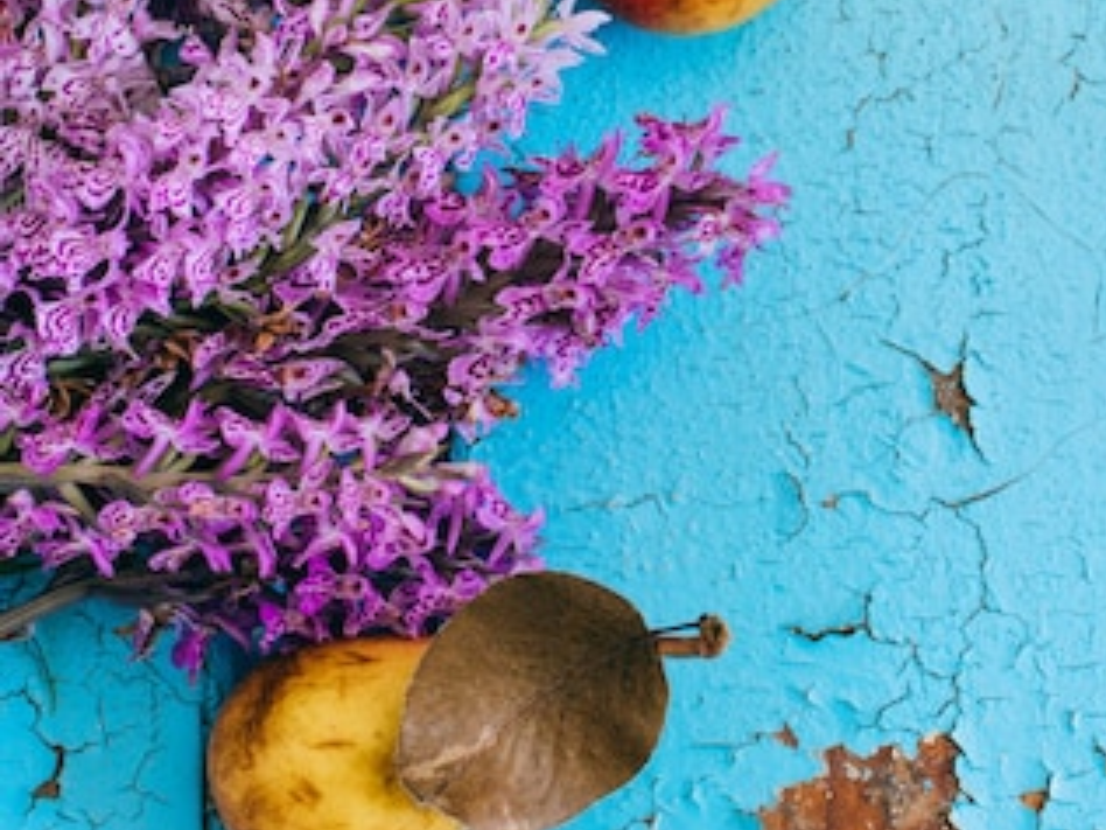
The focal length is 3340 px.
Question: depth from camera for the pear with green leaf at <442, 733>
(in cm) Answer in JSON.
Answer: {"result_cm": 56.1}

